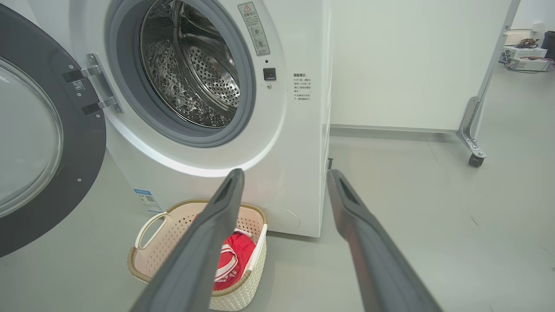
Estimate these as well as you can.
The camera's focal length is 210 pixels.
Prompt: Estimate how far point <138, 219> lies from the white panel @ <412, 65> in the physical scene. (Unit: centimetres)
Response: approx 112.7 centimetres

Prompt: camera to the white panel @ <412, 65> distance pls
(Unit: centimetres)
Response: About 76.0 centimetres from the camera.

Prompt: For this image, is the camera closer to point <314, 95> or not, when compared with point <149, 199>? Write 1 for yes and 0 for no.
Response: 1

